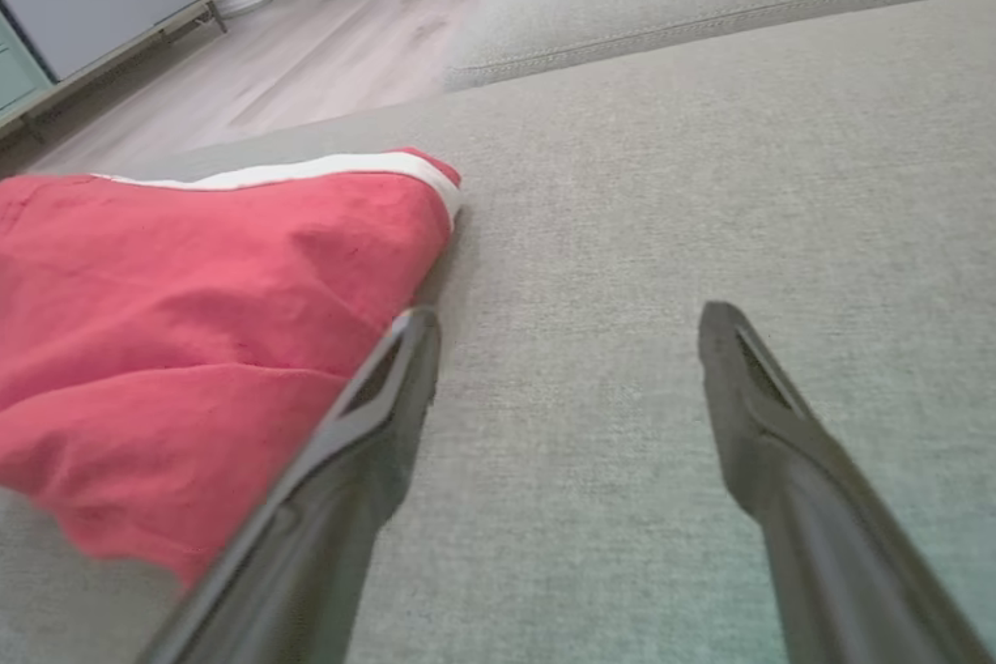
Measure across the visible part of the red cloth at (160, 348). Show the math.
Physical size ≈ 11.4 cm
Opposite edges: (82, 549), (223, 190)
Apparent size = √((223 − 82)² + (549 − 190)²) = 386 px
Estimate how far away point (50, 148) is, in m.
2.065
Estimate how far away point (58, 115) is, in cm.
239.3
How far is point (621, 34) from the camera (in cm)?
55.3
